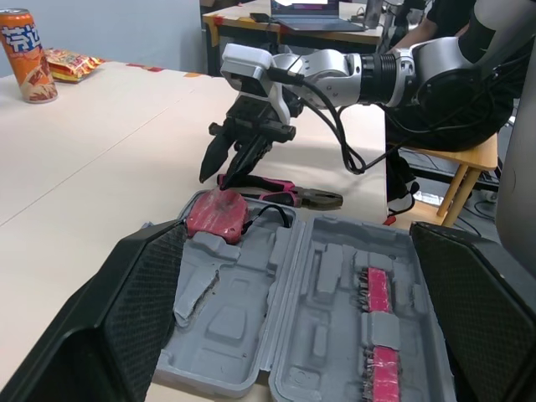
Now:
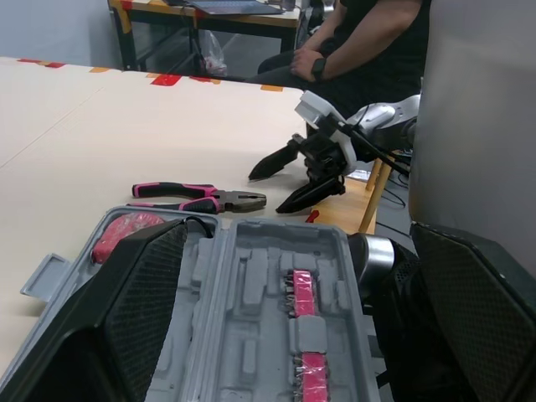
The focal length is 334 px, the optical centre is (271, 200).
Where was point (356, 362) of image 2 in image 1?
[430, 366]
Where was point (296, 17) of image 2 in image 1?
[379, 34]
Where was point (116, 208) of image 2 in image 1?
[203, 191]
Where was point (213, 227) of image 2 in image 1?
[291, 218]
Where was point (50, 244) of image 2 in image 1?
[146, 216]
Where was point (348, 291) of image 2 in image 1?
[425, 295]
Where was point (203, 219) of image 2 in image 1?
[283, 209]
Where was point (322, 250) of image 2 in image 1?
[397, 255]
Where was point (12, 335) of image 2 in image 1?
hidden
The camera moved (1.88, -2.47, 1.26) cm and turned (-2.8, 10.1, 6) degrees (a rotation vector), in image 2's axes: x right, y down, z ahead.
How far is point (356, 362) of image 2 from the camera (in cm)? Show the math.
Same point in image 1: (430, 366)
Lens distortion: small
Without the rotation = (430, 366) rotated by (2.8, -10.1, -6) degrees = (374, 323)
Shift in y = 323 - 362 = -39 px
Pixels from centre = 323 - 200 = 123 px
Depth = (focal length × move down - pixels from centre × move ahead) / shift = (334 × (-2.47) - 123 × 1.26) / (-39) = (-824.98 - 154.98) / (-39) = -979.96 / (-39) = 25.1 cm
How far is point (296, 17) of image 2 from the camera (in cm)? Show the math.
Same point in image 1: (379, 34)
Lens distortion: small
Without the rotation = (379, 34) rotated by (2.8, -10.1, -6) degrees = (301, 12)
Shift in x = 301 - 296 = 5 px, too small to triangulate
Estimated depth ≈ 123.3 cm
